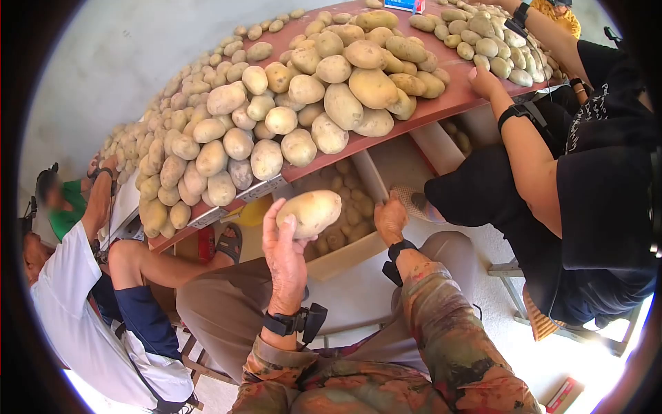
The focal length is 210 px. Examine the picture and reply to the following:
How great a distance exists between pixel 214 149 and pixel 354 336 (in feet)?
2.281

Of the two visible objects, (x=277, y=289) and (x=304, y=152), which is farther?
(x=304, y=152)

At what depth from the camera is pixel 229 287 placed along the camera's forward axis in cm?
34.6

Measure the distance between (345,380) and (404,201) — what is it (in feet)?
1.969

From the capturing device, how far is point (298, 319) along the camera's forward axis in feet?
0.961

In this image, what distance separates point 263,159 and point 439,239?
355 millimetres

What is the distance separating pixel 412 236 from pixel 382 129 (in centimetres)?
49.2

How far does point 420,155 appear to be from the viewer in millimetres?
810

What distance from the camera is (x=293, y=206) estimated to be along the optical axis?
1.004 feet

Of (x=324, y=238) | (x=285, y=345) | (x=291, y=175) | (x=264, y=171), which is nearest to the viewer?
(x=285, y=345)

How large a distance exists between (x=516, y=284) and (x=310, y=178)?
0.970 meters

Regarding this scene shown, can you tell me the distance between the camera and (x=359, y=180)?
775 mm

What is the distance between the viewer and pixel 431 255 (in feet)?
1.223

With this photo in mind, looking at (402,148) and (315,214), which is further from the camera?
(402,148)

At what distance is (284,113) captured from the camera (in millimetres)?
323

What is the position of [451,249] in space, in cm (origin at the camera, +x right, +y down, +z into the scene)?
(20.3, 8.7, 35.1)

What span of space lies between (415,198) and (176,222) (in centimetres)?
70.5

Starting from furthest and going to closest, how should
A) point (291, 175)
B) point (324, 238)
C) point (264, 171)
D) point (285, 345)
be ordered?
point (324, 238) > point (291, 175) > point (264, 171) > point (285, 345)

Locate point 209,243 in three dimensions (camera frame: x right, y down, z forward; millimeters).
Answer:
(-574, 178, 781)

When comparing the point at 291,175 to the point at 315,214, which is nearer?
the point at 315,214

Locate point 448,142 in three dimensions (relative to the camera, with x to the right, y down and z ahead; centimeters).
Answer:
(31.5, -17.5, 55.3)

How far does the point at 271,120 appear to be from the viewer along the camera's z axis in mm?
316

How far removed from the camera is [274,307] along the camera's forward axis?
0.276 metres
